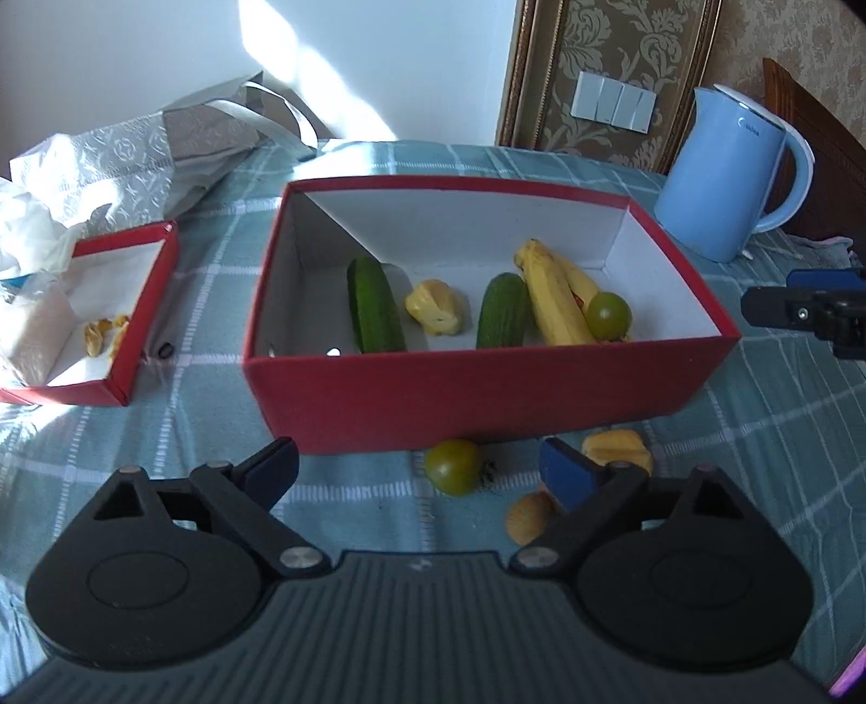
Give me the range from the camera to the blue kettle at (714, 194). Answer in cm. 39.7 centimetres
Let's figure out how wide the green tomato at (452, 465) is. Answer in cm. 3.3 centimetres
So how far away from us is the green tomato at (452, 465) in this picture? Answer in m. 0.221 metres
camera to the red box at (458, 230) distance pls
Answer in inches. 13.4 inches
